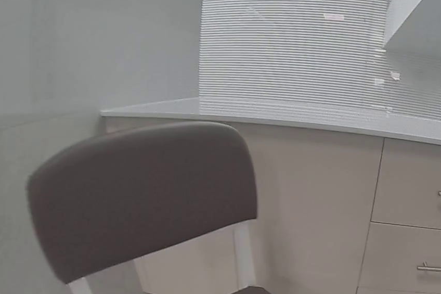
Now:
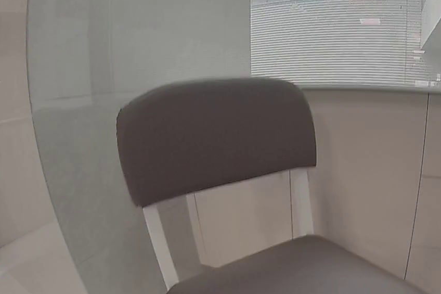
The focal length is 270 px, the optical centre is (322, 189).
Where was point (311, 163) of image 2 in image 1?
[252, 216]
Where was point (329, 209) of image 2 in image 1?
[275, 248]
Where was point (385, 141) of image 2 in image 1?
[335, 185]
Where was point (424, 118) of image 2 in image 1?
[378, 163]
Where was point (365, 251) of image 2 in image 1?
[311, 288]
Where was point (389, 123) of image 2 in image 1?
[341, 166]
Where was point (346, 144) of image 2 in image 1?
[293, 185]
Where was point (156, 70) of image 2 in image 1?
[88, 88]
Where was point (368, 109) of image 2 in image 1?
[319, 149]
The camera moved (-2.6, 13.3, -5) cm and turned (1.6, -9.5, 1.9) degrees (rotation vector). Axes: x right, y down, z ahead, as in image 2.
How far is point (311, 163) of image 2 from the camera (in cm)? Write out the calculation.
Same point in image 1: (252, 216)
Lens distortion: small
Corrected for the turn = (252, 216) rotated by (-1.6, 9.5, -1.9) degrees = (299, 224)
Shift in y = 224 - 163 = 61 px
Pixels from centre = 224 - 189 = 35 px
Depth = (focal length * move down - pixels from centre * move ahead) / shift = (270 * 13.3 - 35 * (-5)) / 61 = (3591 - (-175)) / 61 = 3766 / 61 = 61.7 cm
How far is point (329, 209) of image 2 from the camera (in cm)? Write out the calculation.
Same point in image 1: (275, 248)
Lens distortion: small
Corrected for the turn = (275, 248) rotated by (-1.6, 9.5, -1.9) degrees = (322, 256)
Shift in y = 256 - 209 = 47 px
Pixels from centre = 256 - 189 = 67 px
Depth = (focal length * move down - pixels from centre * move ahead) / shift = (270 * 13.3 - 67 * (-5)) / 47 = (3591 - (-335)) / 47 = 3926 / 47 = 83.5 cm
